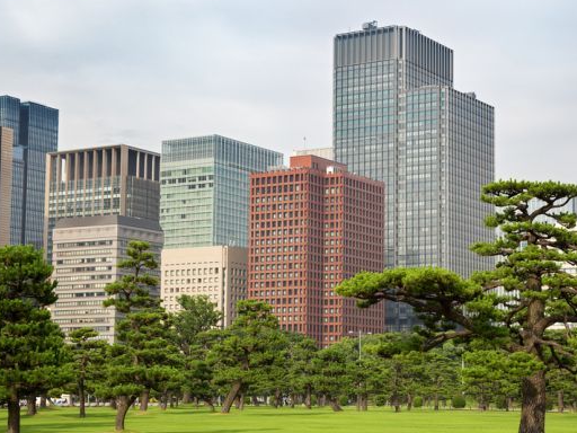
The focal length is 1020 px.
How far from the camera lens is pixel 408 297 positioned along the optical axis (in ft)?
180

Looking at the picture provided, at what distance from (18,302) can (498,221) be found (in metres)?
27.6

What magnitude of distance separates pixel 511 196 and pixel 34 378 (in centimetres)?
2808

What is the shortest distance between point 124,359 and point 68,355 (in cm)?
1176

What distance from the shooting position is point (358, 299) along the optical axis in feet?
185

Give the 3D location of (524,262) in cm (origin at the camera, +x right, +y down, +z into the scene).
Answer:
(1275, 247, 5482)

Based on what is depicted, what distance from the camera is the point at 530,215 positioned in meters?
60.8

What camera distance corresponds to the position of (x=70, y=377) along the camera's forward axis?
55.6 metres

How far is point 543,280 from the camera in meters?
56.1

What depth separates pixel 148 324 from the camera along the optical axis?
2959 inches

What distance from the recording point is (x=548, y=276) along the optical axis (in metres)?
56.3

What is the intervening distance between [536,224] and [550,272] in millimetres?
2713

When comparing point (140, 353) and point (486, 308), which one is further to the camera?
point (140, 353)

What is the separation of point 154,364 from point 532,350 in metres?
29.3

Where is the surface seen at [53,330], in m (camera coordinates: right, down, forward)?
(-13.28, 6.47, 58.22)

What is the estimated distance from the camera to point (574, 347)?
5350cm

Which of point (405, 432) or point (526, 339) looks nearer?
point (526, 339)

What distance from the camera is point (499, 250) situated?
2283 inches

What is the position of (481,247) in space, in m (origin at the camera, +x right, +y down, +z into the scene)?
(10.72, 1.72, 56.38)

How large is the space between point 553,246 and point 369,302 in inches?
442

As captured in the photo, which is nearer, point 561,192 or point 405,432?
point 561,192
